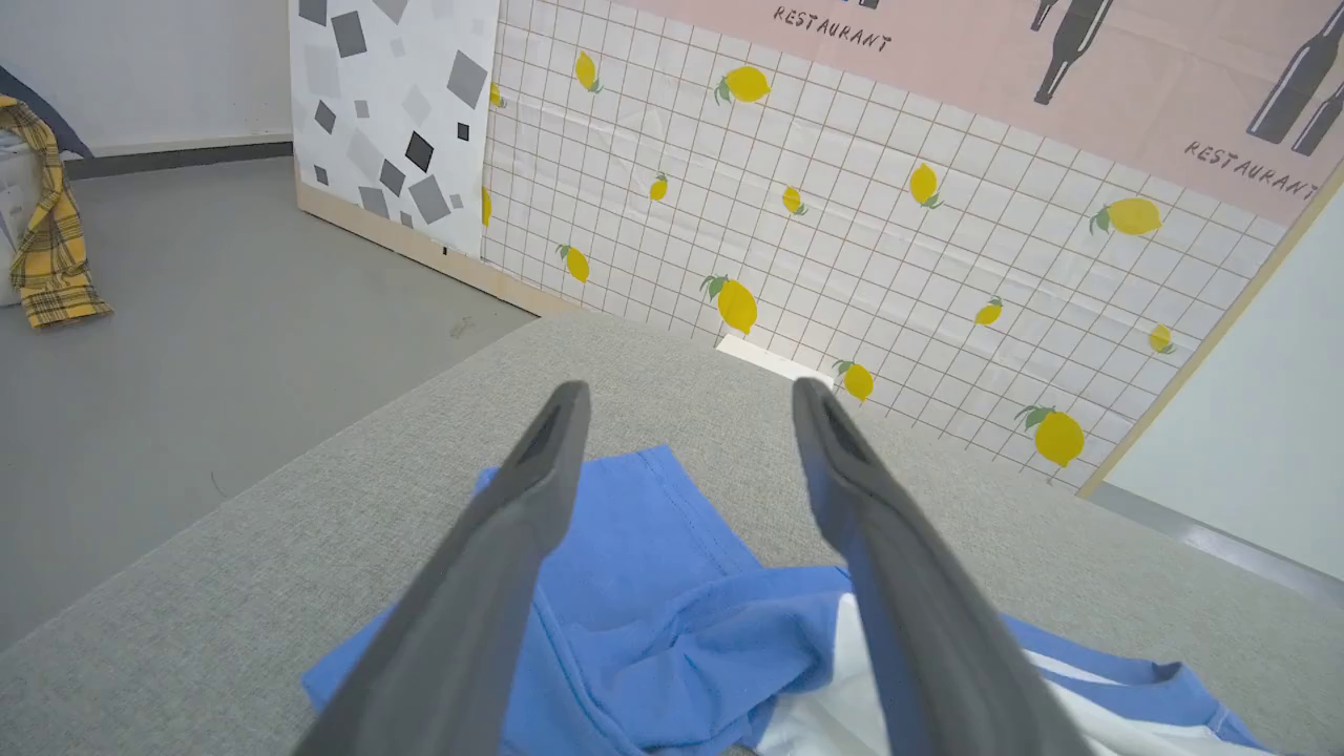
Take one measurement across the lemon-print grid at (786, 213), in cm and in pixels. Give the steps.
True size ≈ 120.2 cm
Edges: (499, 108), (1186, 360)
Size in pixels = √((1186 − 499)² + (360 − 108)²) = 732 px
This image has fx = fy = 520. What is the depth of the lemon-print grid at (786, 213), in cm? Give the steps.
Depth = focal length × true size / size in pixels = 520 × 120.2 / 732 = 85.4 cm
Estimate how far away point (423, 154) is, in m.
1.071
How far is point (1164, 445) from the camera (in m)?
0.933
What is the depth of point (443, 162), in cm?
105.9
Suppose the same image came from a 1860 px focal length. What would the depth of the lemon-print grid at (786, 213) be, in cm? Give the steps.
Depth = focal length × true size / size in pixels = 1860 × 120.2 / 732 = 305.4 cm
